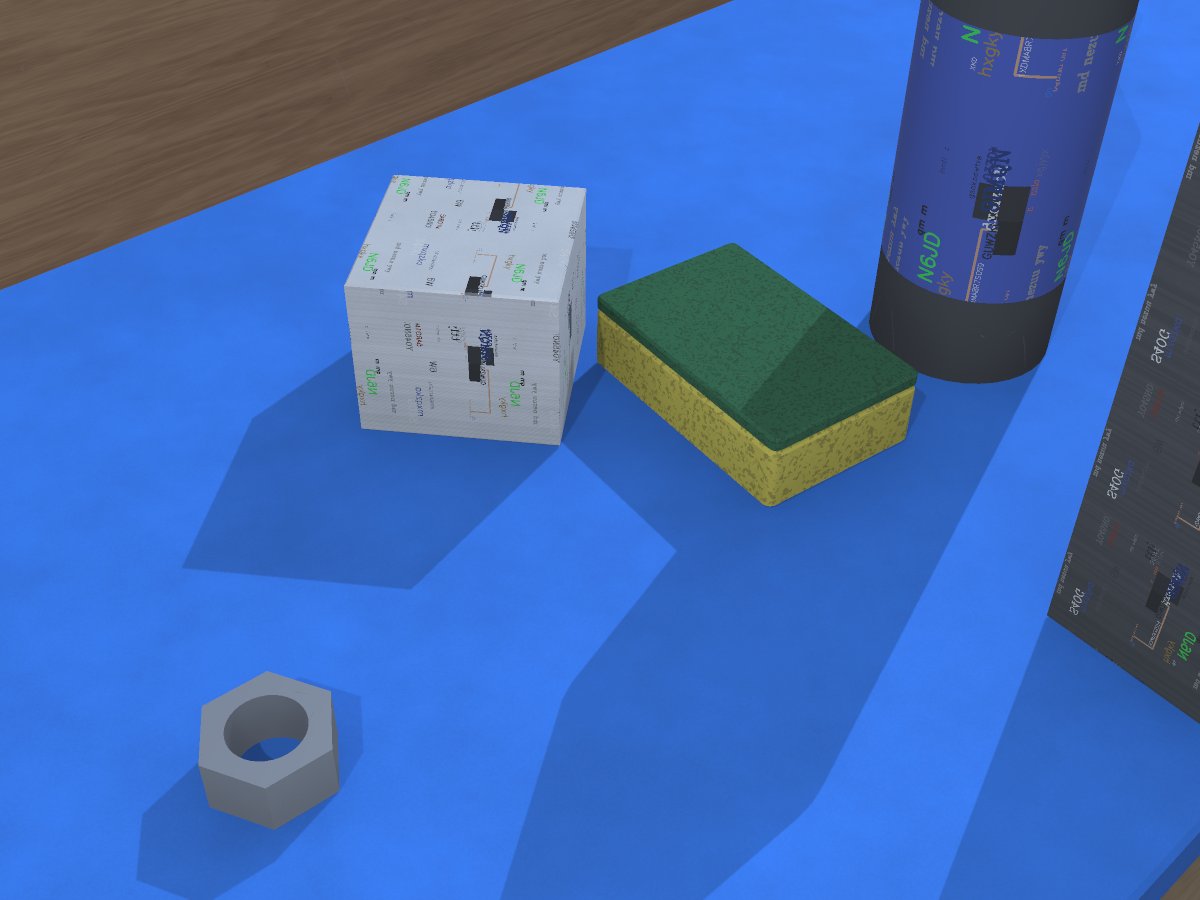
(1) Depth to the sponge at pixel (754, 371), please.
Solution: 54 cm
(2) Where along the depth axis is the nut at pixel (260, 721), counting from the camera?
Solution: 45 cm
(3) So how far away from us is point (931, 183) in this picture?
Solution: 55 cm
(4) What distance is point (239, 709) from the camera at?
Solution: 44 cm
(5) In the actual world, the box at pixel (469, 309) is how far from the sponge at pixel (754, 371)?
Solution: 11 cm
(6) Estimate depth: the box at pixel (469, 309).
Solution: 52 cm
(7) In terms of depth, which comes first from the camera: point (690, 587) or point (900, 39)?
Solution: Point (690, 587)
